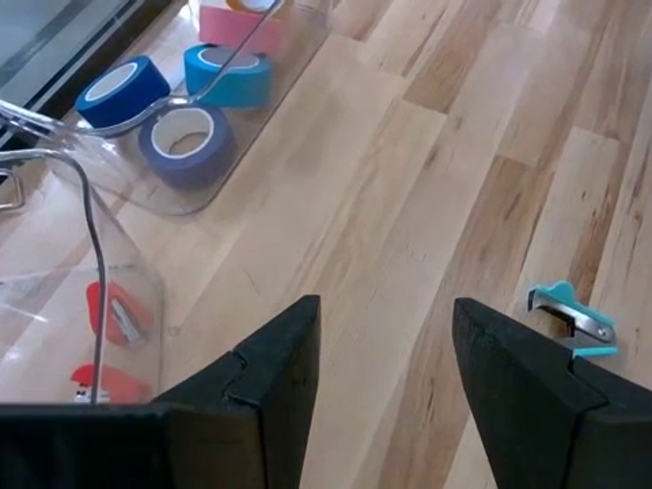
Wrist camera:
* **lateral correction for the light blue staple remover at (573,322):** right
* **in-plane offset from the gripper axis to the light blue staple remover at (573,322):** 4.7 inches right and 2.8 inches down
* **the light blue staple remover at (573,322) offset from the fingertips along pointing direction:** 5.0 inches
